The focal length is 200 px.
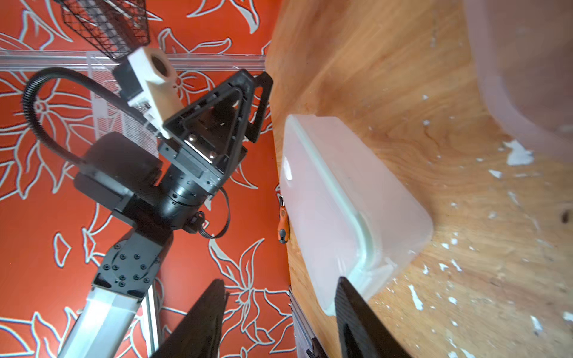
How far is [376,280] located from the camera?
0.152 meters

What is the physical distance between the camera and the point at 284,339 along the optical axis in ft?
2.259

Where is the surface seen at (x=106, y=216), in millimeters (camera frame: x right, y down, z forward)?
(-500, 114, 577)

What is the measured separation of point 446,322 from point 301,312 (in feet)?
1.595

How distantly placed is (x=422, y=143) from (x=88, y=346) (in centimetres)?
41.8

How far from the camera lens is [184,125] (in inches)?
7.33

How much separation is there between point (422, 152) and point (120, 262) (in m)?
0.339

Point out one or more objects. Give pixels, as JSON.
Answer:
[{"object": "translucent wall", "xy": [527, 62]}]

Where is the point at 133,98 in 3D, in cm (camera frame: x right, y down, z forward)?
(-14.7, -7.1, 20.0)

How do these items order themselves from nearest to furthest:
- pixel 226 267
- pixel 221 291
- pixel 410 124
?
pixel 221 291 < pixel 410 124 < pixel 226 267

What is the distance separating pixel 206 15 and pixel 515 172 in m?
0.618

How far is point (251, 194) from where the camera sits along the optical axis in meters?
0.682

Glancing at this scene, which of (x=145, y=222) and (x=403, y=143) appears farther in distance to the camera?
(x=145, y=222)

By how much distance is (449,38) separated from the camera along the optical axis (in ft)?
0.448

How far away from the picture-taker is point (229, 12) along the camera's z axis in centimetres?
49.9

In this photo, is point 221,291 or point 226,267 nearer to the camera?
point 221,291

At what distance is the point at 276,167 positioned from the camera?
704 mm

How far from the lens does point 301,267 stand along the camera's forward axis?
521 millimetres
